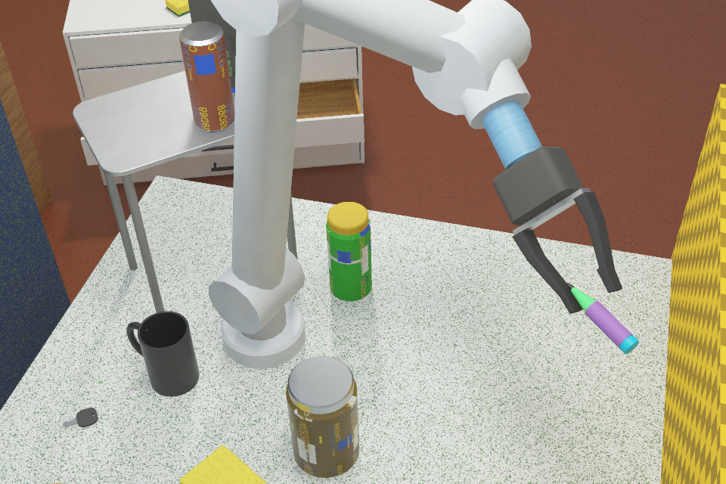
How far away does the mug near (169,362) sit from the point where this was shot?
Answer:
4.1 ft
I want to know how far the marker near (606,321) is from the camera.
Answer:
3.0 ft
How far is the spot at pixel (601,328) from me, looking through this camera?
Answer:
3.0 ft
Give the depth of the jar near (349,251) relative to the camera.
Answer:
4.4 ft
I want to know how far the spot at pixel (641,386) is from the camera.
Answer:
4.2 ft
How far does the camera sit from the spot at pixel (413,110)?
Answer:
10.4 ft
